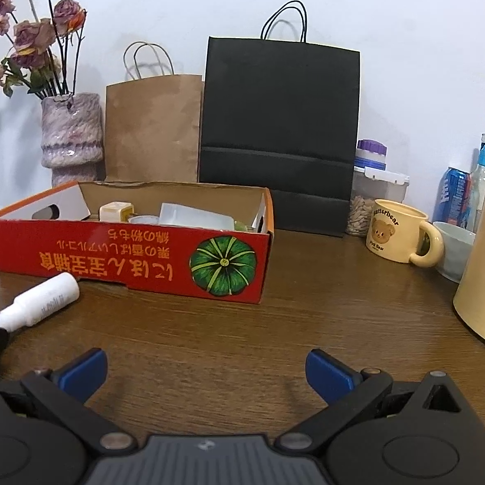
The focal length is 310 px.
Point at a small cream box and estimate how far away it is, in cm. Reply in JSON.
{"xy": [113, 211], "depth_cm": 45.2}
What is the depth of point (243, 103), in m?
0.425
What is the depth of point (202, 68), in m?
0.496
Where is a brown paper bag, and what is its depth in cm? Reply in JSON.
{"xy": [153, 126], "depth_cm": 50.8}
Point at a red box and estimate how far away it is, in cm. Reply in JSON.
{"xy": [133, 262], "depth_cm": 28.1}
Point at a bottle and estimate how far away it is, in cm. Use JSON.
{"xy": [42, 301], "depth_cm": 23.5}
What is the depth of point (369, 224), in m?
0.474
